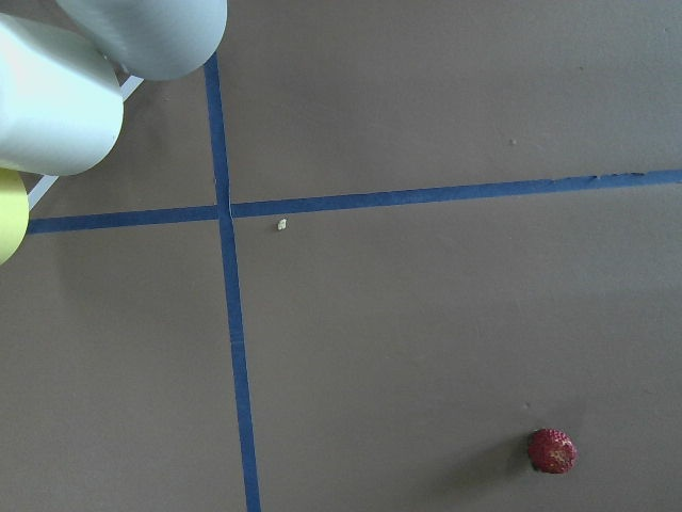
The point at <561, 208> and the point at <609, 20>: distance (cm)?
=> approximately 13.5 cm
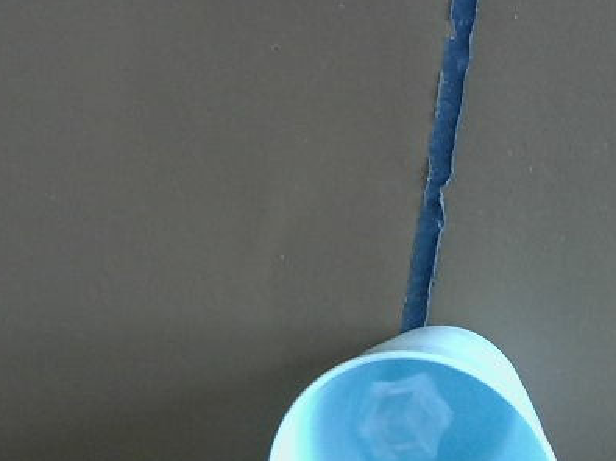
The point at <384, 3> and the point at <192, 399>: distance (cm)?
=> approximately 17.2 cm
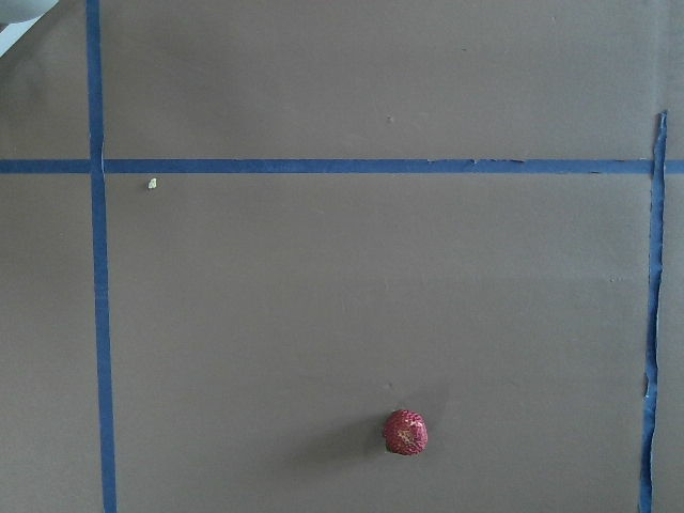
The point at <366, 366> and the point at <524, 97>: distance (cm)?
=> approximately 22.2 cm
